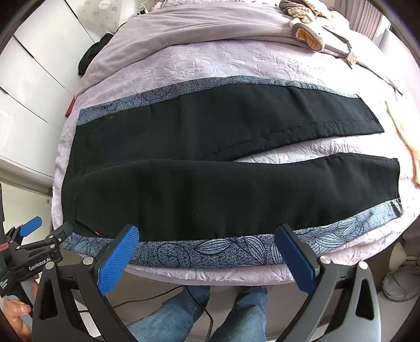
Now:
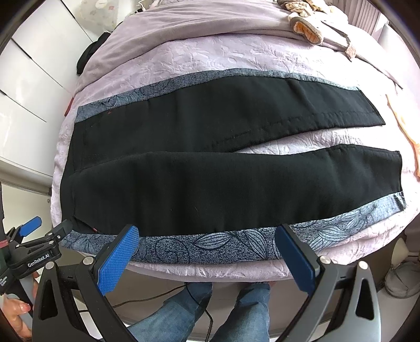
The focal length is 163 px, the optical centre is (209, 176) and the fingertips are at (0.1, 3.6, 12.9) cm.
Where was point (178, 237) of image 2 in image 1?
[179, 243]
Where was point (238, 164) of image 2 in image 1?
[239, 173]
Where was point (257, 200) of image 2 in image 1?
[257, 208]
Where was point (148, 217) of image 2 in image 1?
[150, 223]
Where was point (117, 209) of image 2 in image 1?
[119, 213]
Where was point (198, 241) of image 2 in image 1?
[199, 247]
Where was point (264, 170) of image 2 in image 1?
[264, 179]
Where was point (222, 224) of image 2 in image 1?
[223, 230]
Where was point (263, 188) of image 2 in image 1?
[263, 196]
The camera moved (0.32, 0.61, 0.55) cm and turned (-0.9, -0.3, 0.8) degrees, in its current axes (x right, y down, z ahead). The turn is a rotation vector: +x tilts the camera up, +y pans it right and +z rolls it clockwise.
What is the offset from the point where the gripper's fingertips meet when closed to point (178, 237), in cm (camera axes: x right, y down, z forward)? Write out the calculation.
In image 1: (179, 243)
Lens distortion: small
With the camera's turn undone = (179, 243) rotated by (0.9, 0.3, -0.8) degrees = (181, 240)
Shift in x = 181 − 178 = 3 px, too small to triangulate
Depth by eye ≈ 19.0 cm
Right of the camera ≈ -3.8 cm
Down from the camera ≈ 7.7 cm
From the fingertips = (right, down, depth) − fingertips = (-3.8, 7.7, 19.0) − (0.1, 3.6, 12.9) = (-3.9, 4.1, 6.1) cm
Between the fingers? no
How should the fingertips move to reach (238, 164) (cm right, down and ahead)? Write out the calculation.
In image 1: (239, 173)
Lens distortion: small
With the camera's turn undone = (239, 173) rotated by (0.9, 0.3, -0.8) degrees = (240, 170)
Shift in y = 170 − 164 = 6 px, too small to triangulate
Depth by eye ≈ 18.9 cm
Right of the camera = (x − centre x) × depth ÷ focal length = (238 − 209) × 18.9 ÷ 163 = 3.4 cm
Down from the camera = (y − centre y) × depth ÷ focal length = (164 − 176) × 18.9 ÷ 163 = -1.4 cm
From the fingertips = (right, down, depth) − fingertips = (3.4, -1.4, 18.9) − (0.1, 3.6, 12.9) = (3.3, -5.0, 6.0) cm
Between the fingers? no
